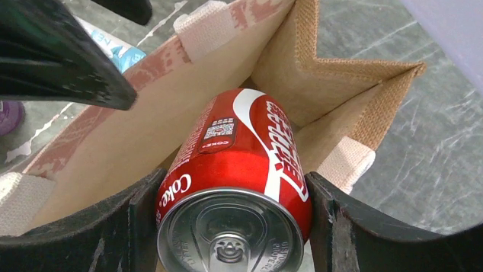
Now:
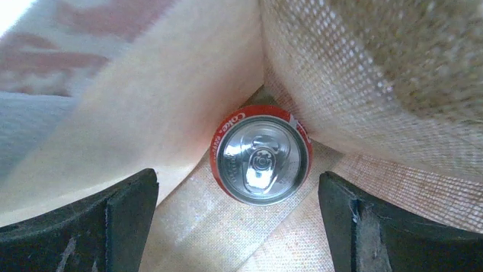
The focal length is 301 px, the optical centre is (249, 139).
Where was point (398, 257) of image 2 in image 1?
on the gripper
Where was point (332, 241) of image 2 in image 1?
on the gripper
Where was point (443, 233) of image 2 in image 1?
on the gripper
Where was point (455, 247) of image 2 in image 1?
on the gripper
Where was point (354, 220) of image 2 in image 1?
on the gripper
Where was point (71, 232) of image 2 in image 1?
on the gripper
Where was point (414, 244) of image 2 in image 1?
on the gripper
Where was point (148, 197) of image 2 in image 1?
on the gripper
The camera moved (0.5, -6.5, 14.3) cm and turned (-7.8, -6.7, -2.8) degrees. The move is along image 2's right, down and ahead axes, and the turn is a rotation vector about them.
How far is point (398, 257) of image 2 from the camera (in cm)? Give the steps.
In image 1: it moves with the camera, so can't triangulate
Estimated depth ~ 7.2 cm
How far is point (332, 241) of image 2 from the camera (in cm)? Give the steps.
In image 1: it moves with the camera, so can't triangulate
Estimated depth ~ 12.7 cm
